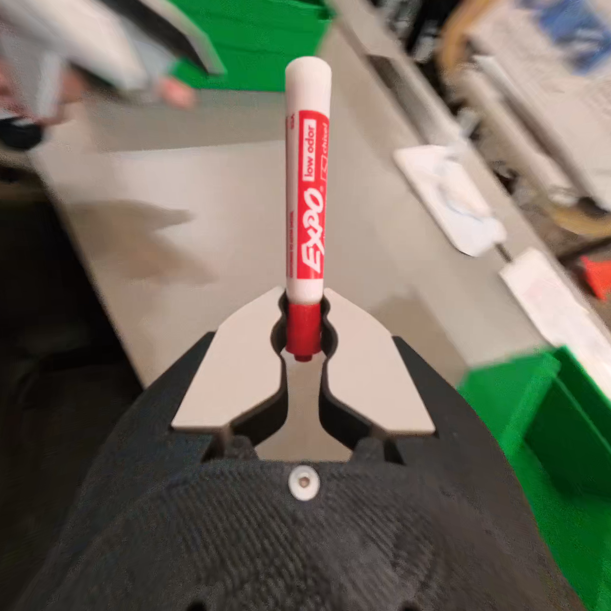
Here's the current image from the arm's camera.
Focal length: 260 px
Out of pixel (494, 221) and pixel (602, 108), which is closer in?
pixel (602, 108)
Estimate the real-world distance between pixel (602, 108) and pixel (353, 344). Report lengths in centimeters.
41.6 centimetres
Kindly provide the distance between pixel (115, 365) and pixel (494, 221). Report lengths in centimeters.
66.5 centimetres
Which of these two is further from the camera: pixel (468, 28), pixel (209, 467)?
pixel (468, 28)
